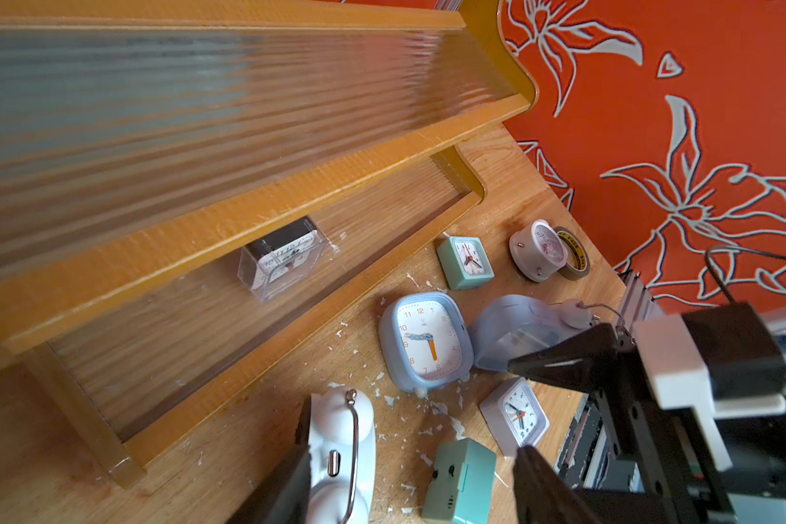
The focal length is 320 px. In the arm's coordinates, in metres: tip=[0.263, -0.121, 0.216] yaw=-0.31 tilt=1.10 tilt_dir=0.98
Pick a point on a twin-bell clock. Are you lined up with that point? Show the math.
Twin-bell clock: pixel (341, 472)
Where the gripper would land if lowered vertically: (279, 479)
Gap right in the image ≈ 0.018 m
Gap up in the image ≈ 0.002 m
Image right, in the arm's axes = (cos(yaw), sin(yaw)) = (cos(-0.31), sin(-0.31)) = (0.952, -0.305)
Image up, in the arm's axes = (-sin(yaw), cos(yaw)) = (0.305, 0.952)
Move = gap right · image right + gap up · image up = 0.018 · (0.952, -0.305) + 0.002 · (0.305, 0.952) = (0.018, -0.004) m
Target = tip + move = (0.263, -0.121) + (0.018, -0.004) = (0.281, -0.125) m
Distance to move = √(0.018² + (-0.004)²) = 0.018 m
Lined up (within 0.02 m)? 0.018 < 0.02, so yes
